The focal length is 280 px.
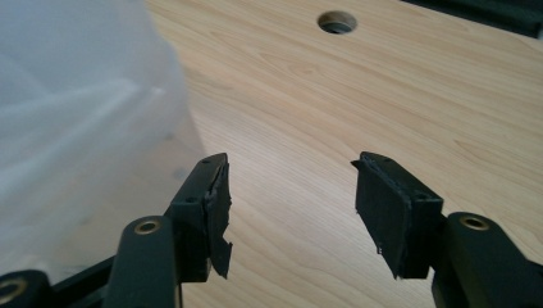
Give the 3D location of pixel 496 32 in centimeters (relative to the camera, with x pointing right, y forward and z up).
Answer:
(26.6, 32.5, 14.4)

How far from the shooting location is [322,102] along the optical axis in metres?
0.279

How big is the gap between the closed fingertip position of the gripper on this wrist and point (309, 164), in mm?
131

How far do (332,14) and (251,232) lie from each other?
29.6 centimetres

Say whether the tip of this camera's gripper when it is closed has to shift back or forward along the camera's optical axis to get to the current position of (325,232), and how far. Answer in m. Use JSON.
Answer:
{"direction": "forward", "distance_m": 0.098}

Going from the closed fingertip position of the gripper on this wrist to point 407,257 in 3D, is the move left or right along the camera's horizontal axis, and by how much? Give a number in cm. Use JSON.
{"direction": "right", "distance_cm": 2.7}

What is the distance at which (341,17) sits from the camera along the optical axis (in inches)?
13.95

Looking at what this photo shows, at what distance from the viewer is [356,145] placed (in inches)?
9.86

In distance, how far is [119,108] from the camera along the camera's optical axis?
28.1cm

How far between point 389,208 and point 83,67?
0.352 meters

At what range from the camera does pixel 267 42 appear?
1.079 ft

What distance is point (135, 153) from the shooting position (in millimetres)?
251

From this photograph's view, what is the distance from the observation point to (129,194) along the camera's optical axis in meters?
0.229

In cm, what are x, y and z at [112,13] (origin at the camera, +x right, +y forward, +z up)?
(-20.7, 36.1, 18.5)

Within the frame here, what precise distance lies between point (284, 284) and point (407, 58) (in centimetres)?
26.9

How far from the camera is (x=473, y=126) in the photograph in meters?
0.258

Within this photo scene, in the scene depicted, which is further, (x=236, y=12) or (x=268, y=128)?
(x=236, y=12)

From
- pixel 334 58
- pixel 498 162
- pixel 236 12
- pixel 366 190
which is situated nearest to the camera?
pixel 366 190

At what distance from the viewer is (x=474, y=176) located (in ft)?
0.758

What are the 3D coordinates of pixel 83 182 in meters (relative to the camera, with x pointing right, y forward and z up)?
(-0.160, 0.237, -0.024)

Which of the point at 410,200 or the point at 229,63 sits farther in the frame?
the point at 229,63

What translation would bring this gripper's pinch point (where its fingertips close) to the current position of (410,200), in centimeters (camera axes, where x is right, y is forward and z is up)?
(2.6, -4.2, -0.3)

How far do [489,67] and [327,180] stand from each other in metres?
0.230

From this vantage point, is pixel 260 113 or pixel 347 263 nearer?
pixel 347 263

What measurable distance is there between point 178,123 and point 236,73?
8.6cm

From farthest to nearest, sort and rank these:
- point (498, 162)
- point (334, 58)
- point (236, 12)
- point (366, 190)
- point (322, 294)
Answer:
point (236, 12) → point (334, 58) → point (498, 162) → point (322, 294) → point (366, 190)

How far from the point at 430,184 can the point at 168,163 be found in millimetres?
224
